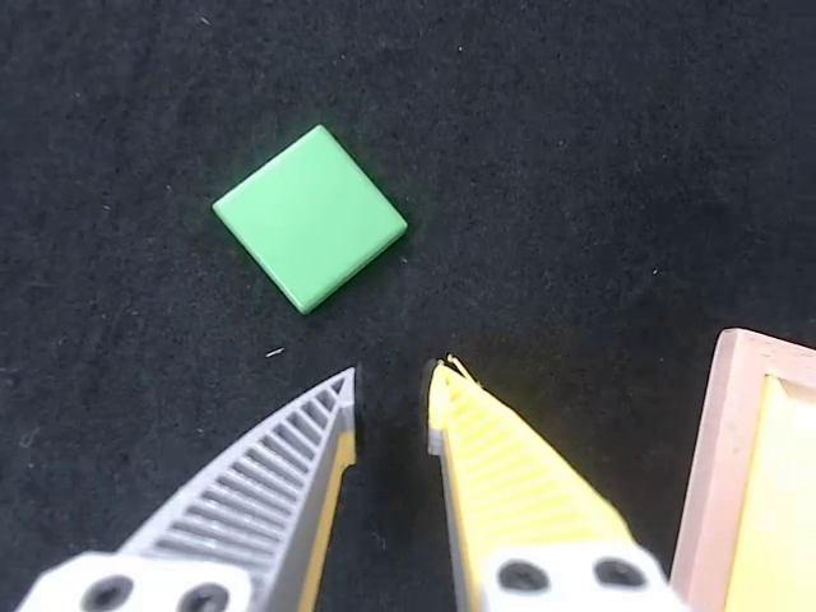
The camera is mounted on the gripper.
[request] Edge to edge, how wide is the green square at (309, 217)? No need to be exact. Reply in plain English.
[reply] The width across the green square at (309, 217) works out to 3 cm.
